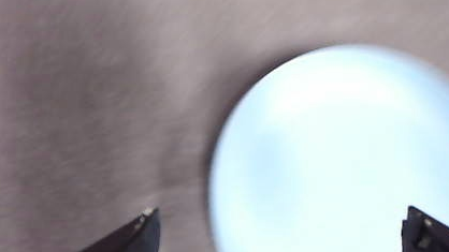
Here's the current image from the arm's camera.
fingertip-to-plate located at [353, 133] distance: 19.5 cm.
